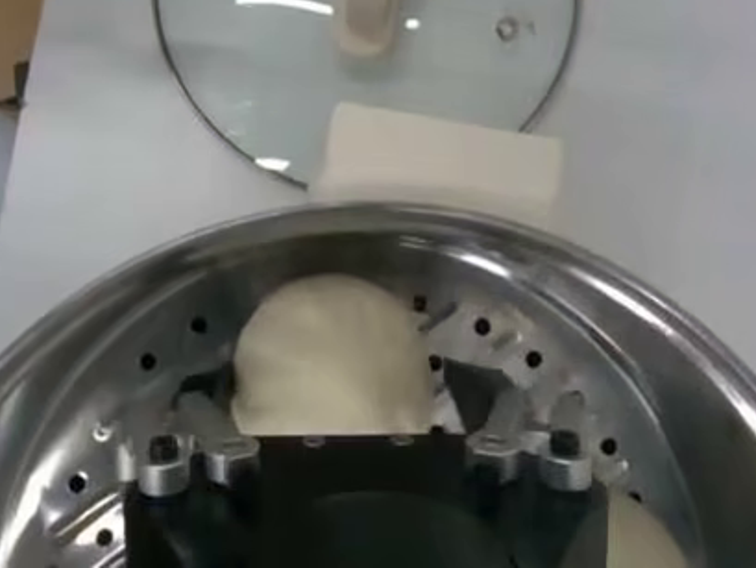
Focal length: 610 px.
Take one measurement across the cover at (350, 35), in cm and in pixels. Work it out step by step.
Actual span ≈ 27.1 cm
Edge pixels: (159, 35), (573, 35)
Apparent span = 573 - 159 = 414 px
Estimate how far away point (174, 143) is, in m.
0.397
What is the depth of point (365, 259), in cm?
23.6
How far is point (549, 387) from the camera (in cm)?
25.9
